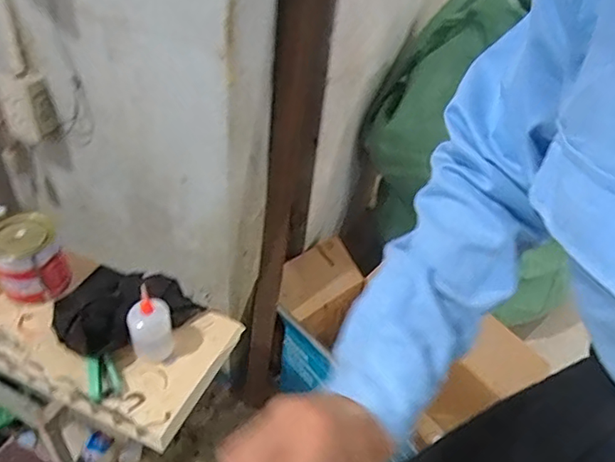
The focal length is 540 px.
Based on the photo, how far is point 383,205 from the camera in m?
1.51

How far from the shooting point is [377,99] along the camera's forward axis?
136.4cm

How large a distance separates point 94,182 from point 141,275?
0.808 ft

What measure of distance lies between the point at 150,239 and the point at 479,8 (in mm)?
900

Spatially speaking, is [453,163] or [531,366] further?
[531,366]

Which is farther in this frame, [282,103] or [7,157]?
[7,157]

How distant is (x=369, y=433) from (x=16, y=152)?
95.7 cm

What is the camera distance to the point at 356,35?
1.03 meters

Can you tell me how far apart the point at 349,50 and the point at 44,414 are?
0.79m

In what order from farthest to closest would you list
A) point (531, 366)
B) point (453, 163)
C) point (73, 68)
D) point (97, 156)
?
point (531, 366) > point (97, 156) > point (73, 68) > point (453, 163)

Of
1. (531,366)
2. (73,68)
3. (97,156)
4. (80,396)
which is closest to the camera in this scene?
(80,396)

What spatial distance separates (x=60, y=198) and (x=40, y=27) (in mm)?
412

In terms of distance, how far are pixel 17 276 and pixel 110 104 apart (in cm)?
31.3

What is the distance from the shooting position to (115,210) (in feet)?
3.61

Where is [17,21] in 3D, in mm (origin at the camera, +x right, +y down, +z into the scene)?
(-440, -317, 828)

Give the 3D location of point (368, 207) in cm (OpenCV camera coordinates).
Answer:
(19.9, -7.6, 175.6)

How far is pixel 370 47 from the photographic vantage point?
1.16 meters

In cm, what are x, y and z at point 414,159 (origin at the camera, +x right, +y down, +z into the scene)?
(25.4, -17.0, 127.1)

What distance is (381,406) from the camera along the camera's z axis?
36.6cm

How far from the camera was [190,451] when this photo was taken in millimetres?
1242

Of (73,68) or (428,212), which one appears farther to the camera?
(73,68)

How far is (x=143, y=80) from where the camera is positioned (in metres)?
0.85

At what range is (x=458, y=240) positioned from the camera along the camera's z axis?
42.5cm
